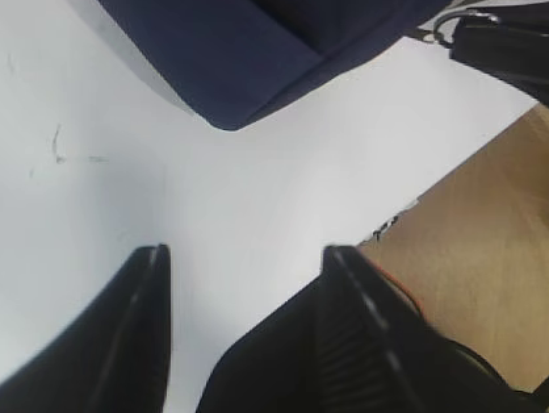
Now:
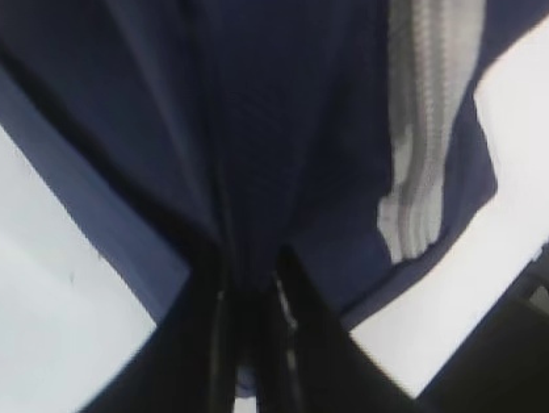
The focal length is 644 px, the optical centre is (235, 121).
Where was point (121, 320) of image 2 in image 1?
[72, 212]
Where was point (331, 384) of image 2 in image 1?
on the gripper
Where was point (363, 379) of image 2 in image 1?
on the gripper
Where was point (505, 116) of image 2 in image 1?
[383, 131]
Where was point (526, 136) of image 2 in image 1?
[393, 149]
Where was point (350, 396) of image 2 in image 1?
on the gripper
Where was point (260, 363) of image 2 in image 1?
on the gripper
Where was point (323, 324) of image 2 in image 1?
on the gripper
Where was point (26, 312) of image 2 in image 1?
out of view
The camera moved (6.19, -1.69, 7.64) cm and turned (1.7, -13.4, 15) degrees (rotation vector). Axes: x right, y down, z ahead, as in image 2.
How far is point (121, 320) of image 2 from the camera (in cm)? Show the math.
In image 1: (72, 212)
Lens distortion: small
Without the rotation = (72, 212) rotated by (-1.7, 13.4, -15) degrees = (255, 248)
Disparity in x = 255 − 121 = 134 px
Pixels from centre = 255 − 235 = 20 px
Depth = (focal length × move right − pixels from centre × move ahead) / disparity = (644 × 6.19 − 20 × 7.64) / 134 = (3986.36 − 152.8) / 134 = 3833.56 / 134 = 28.6 cm
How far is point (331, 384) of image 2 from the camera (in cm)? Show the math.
In image 1: it moves with the camera, so can't triangulate
Estimated depth ≈ 7.4 cm
